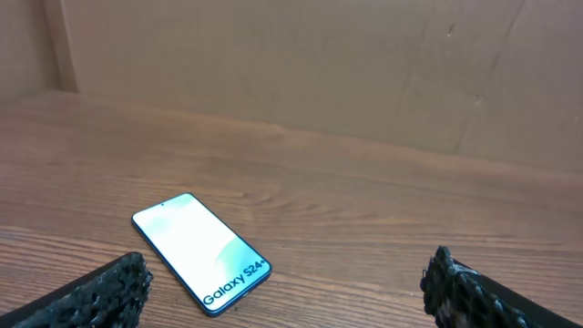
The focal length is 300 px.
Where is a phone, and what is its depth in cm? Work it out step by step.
Pixel: (215, 263)
Endpoints: (171, 270), (227, 225)
Size in pixels = sqrt((227 - 171)^2 + (270 - 225)^2) = 72 px
True size ≈ 7.3 cm
Distance = focal length * true size / size in pixels = 300 * 7.3 / 72 = 30.4 cm
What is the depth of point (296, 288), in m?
0.287
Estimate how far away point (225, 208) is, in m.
0.374
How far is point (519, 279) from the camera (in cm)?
33.5
